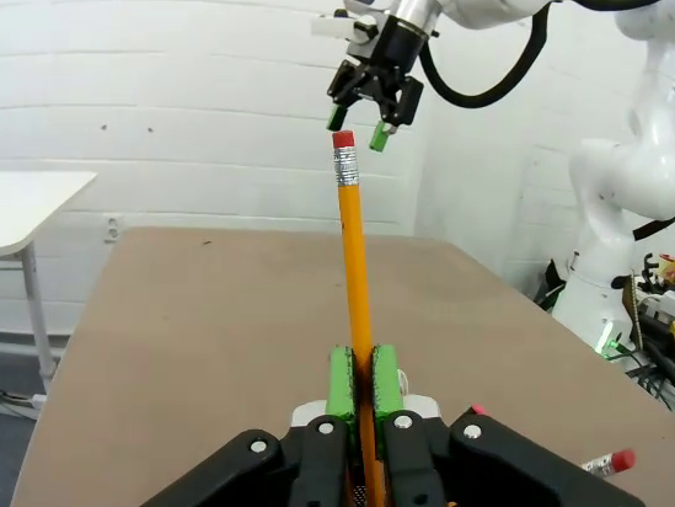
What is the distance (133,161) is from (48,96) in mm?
418

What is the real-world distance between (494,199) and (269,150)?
969 millimetres

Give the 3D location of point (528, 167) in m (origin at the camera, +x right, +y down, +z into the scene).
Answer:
(0.837, -0.375, 1.816)

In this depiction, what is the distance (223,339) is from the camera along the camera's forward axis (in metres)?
0.42

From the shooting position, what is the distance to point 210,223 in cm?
163.0

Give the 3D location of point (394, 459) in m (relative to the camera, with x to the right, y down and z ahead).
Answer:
(0.012, 0.046, 0.091)

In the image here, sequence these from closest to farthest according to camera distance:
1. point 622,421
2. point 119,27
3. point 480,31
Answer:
point 622,421
point 119,27
point 480,31

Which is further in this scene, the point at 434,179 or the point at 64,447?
the point at 434,179

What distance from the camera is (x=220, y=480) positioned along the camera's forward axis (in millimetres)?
86

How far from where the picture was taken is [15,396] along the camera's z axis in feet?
3.99

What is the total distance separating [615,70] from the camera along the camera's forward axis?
1.72m

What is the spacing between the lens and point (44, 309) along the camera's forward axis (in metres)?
1.56

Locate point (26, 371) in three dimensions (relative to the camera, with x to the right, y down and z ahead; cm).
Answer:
(-117.5, 44.4, 135.4)

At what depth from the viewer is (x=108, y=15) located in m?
1.24

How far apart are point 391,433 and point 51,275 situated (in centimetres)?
185.8

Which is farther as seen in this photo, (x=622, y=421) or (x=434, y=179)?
(x=434, y=179)

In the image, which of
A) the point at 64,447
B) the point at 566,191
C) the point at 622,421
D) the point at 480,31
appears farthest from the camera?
the point at 566,191

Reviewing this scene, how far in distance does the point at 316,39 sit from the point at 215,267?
3.861ft

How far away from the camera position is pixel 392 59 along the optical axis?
1.700 feet

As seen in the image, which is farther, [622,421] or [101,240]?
[101,240]

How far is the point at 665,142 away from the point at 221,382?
70.8 centimetres

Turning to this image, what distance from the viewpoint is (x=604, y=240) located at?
0.65 meters

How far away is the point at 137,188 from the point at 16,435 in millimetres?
992
